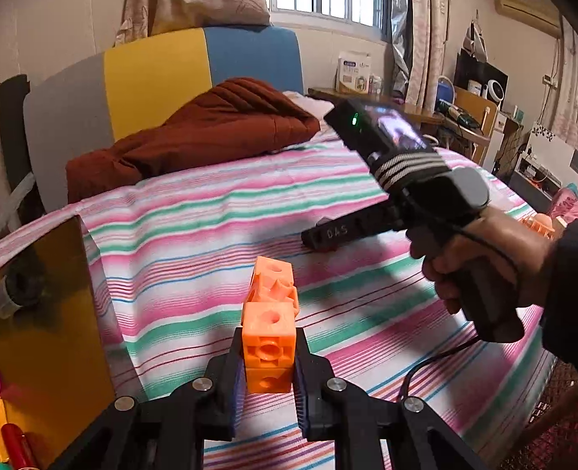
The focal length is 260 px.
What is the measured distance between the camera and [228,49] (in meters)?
0.745

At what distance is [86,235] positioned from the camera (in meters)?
0.198

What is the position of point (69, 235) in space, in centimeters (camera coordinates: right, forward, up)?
(-24.8, 21.4, 0.9)

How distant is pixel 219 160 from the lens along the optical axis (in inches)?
16.25

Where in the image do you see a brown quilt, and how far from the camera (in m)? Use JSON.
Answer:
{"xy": [208, 134], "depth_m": 0.394}

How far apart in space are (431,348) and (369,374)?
65 millimetres

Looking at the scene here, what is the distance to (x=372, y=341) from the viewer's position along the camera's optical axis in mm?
182

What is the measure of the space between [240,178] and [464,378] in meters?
0.371

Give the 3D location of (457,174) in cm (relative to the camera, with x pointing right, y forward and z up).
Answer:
(10.4, 13.0, 4.0)

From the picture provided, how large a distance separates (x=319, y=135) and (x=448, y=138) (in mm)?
1435

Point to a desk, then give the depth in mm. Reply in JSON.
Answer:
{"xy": [420, 114], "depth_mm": 1007}

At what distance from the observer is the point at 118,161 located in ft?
1.210

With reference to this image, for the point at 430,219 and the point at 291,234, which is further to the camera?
the point at 291,234

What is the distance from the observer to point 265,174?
0.388 m

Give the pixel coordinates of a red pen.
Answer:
(18, 451)

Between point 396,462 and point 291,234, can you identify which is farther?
point 291,234

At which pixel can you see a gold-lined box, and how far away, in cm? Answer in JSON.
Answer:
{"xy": [49, 309], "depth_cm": 17.3}

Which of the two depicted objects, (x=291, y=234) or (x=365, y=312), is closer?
(x=365, y=312)

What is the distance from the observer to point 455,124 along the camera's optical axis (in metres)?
1.318

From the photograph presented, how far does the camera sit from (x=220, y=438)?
5.4 cm

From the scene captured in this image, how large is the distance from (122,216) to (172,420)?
0.330m
